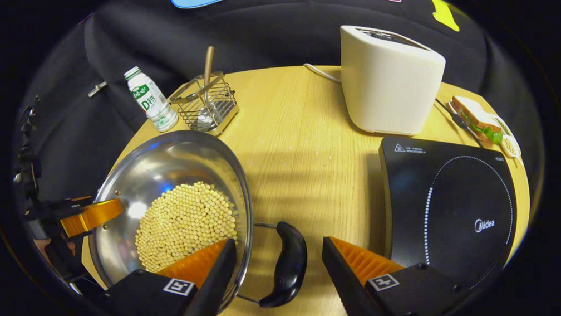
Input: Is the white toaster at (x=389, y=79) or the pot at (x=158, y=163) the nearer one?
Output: The white toaster
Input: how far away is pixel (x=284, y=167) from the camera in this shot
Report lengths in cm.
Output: 25.0cm
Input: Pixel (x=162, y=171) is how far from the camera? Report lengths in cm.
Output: 22.1cm
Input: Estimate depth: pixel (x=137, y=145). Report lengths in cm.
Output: 36.7cm
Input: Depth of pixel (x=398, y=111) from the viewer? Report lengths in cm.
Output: 20.2cm
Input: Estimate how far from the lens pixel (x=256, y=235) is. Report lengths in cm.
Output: 19.3cm
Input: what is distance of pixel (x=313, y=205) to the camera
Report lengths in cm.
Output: 20.5cm
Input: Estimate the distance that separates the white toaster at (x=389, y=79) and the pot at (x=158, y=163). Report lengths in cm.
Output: 33.3cm
